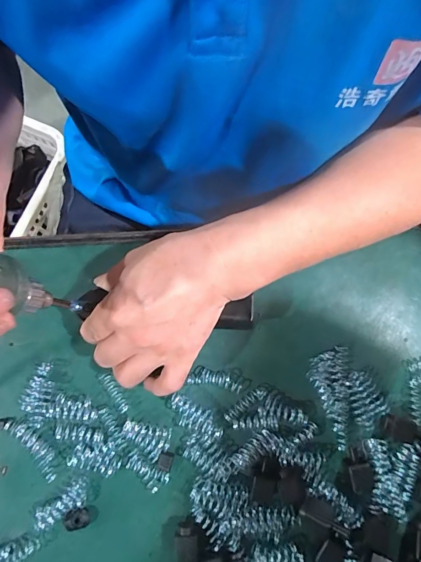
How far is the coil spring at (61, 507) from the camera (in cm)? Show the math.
Edges: (33, 527), (89, 485)
Actual span ≈ 5.7 cm
Span in the image = √((89 - 33)² + (527 - 485)²) = 70 px
Focal length ≈ 360 px
Depth = focal length · actual span / span in the image = 360 · 5.7 / 70 = 29.3 cm
